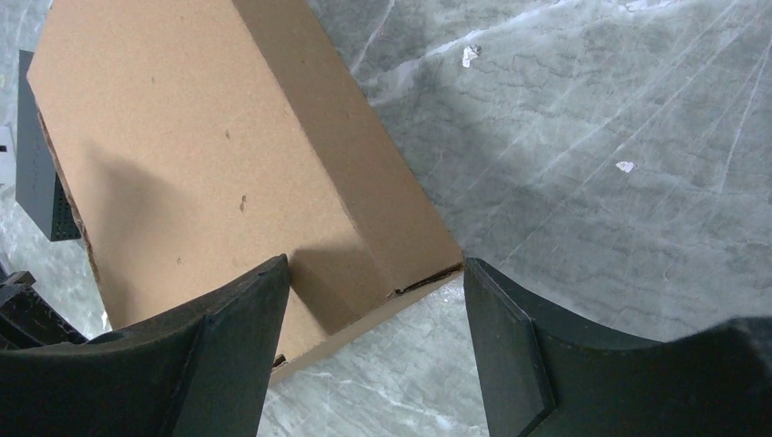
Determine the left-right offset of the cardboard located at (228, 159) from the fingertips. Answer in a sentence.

To line the gripper up with the cardboard located at (228, 159), it needs to move 2.3 inches left.

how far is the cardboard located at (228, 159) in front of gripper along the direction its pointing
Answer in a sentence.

Ignoring sideways offset, the cardboard located at (228, 159) is ahead of the fingertips along the approach axis by 1.4 inches.

